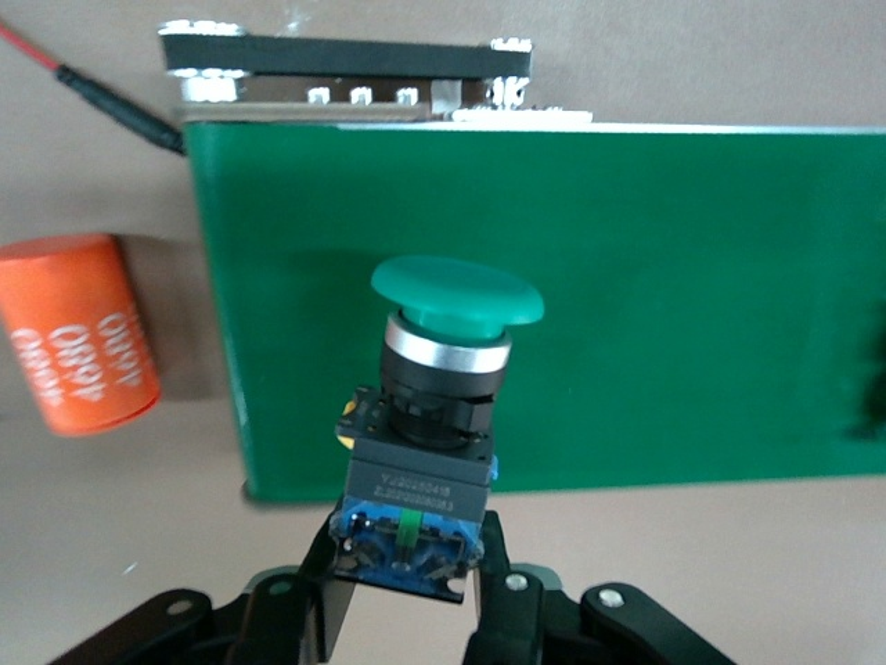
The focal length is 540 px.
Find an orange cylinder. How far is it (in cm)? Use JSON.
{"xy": [69, 315], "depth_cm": 21.8}
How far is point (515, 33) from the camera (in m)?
0.224
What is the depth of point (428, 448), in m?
0.123
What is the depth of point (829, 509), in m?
0.349
